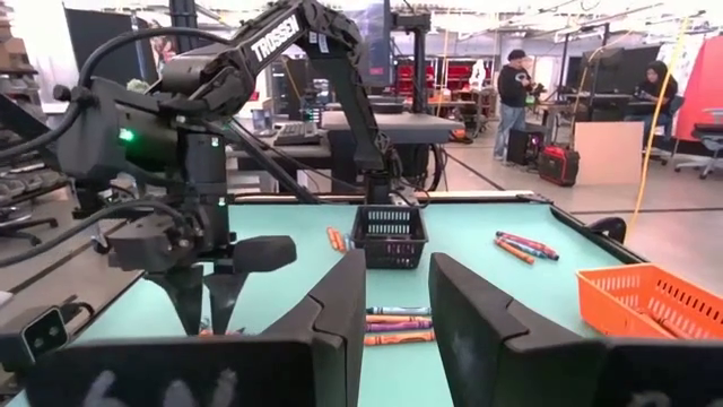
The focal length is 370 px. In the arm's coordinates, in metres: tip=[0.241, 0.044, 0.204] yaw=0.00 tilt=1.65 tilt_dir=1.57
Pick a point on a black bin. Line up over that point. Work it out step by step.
Black bin: pixel (398, 241)
Going straight down, the gripper lands: below the image
Error right in the image ≈ 0.028 m
Error up in the image ≈ 0.387 m
Image right, in the arm's axes = (cos(yaw), sin(yaw)) = (cos(0.00), sin(0.00)) = (1.000, 0.000)
Image up, in the arm's axes = (-sin(yaw), cos(yaw)) = (0.000, 1.000)
Move = error right × image right + error up × image up = 0.028 × (1.000, 0.000) + 0.387 × (0.000, 1.000) = (0.028, 0.387) m
New position = tip + move = (0.241, 0.044) + (0.028, 0.387) = (0.269, 0.431) m
Length of the move = √(0.028² + 0.387²) = 0.388 m
Lined up before moving (within 0.02 m)? 0.388 ≥ 0.02, so no
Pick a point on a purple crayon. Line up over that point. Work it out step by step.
Purple crayon: pixel (415, 326)
Going straight down, the gripper lands: below the image
Error right in the image ≈ 0.037 m
Error up in the image ≈ 0.260 m
Image right, in the arm's axes = (cos(yaw), sin(yaw)) = (cos(0.00), sin(0.00)) = (1.000, 0.000)
Image up, in the arm's axes = (-sin(yaw), cos(yaw)) = (0.000, 1.000)
Move = error right × image right + error up × image up = 0.037 × (1.000, 0.000) + 0.260 × (0.000, 1.000) = (0.037, 0.260) m
New position = tip + move = (0.241, 0.044) + (0.037, 0.260) = (0.278, 0.304) m
Length of the move = √(0.037² + 0.260²) = 0.263 m
Lined up before moving (within 0.02 m)? 0.263 ≥ 0.02, so no
